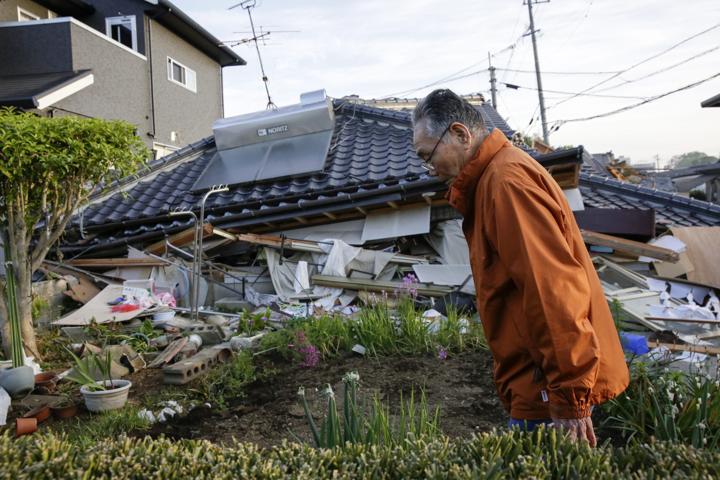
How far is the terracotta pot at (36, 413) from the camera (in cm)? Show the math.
Endpoints: (24, 417), (48, 403)
Actual size ≈ 22.5 cm
Size in pixels = sqrt((48 - 24)^2 + (417 - 403)^2) = 28 px
Focal length ≈ 460 px
Distance = focal length * actual size / size in pixels = 460 * 22.5 / 28 = 369.6 cm
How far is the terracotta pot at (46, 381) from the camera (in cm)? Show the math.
Endpoints: (34, 379), (59, 379)
Actual size ≈ 23.4 cm
Size in pixels = 59 - 34 = 25 px
Distance = focal length * actual size / size in pixels = 460 * 23.4 / 25 = 430.6 cm
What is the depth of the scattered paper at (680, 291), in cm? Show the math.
Endpoints: (669, 290), (691, 290)
Actual size ≈ 34.6 cm
Size in pixels = 691 - 669 = 22 px
Distance = focal length * actual size / size in pixels = 460 * 34.6 / 22 = 723.5 cm
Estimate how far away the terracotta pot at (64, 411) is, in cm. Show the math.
Endpoints: (49, 409), (78, 406)
Actual size ≈ 23.5 cm
Size in pixels = sqrt((78 - 49)^2 + (409 - 406)^2) = 29 px
Distance = focal length * actual size / size in pixels = 460 * 23.5 / 29 = 372.8 cm
